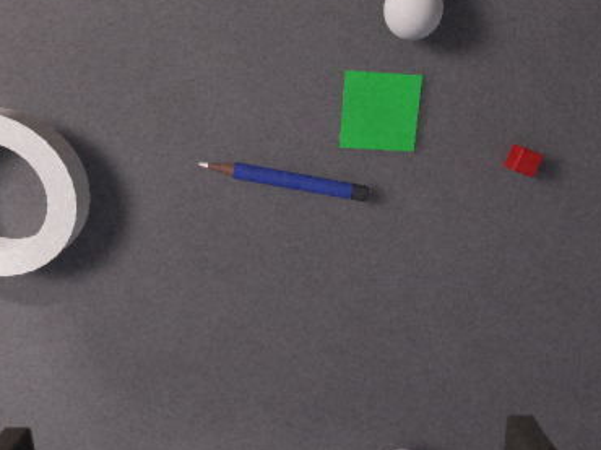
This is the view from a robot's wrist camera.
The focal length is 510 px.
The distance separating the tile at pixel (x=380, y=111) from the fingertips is 28.1 cm.
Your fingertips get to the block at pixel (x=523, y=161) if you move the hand 15.7 cm right, 1.3 cm up and 26.0 cm forward.
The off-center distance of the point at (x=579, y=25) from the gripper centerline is 19.2 cm right.
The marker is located 26.2 cm from the end effector's fingertips.
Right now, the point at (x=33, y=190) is 33.0 cm from the gripper tips.
